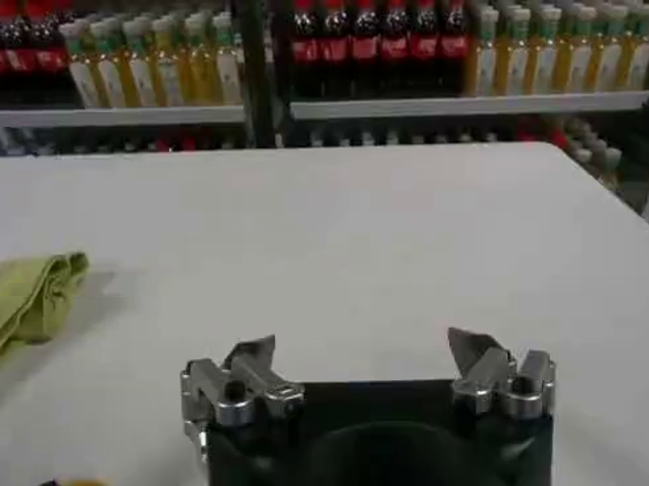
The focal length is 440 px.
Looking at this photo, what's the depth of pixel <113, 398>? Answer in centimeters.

Roughly 28.1 centimeters.

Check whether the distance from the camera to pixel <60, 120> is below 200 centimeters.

Yes.

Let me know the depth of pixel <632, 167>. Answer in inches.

Roughly 45.7 inches.

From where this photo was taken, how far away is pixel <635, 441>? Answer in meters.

Roughly 0.227 meters.

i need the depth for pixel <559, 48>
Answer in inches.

Roughly 39.2 inches.

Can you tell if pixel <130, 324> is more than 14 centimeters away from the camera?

Yes.

